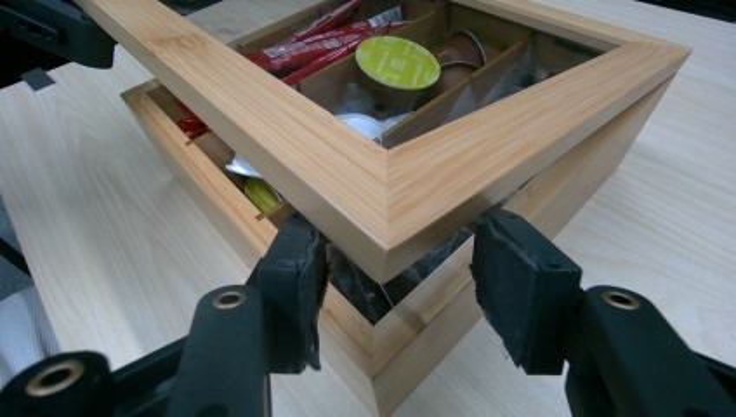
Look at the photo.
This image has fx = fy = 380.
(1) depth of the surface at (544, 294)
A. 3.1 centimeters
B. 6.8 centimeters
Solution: B
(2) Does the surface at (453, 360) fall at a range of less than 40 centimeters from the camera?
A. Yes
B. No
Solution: A
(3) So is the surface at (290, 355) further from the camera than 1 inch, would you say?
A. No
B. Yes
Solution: B
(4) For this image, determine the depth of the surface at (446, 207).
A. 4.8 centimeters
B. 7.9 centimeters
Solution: B
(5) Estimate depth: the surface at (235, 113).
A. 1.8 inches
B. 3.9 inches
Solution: B
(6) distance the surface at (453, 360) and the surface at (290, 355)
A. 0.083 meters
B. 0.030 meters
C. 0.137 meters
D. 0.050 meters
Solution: C
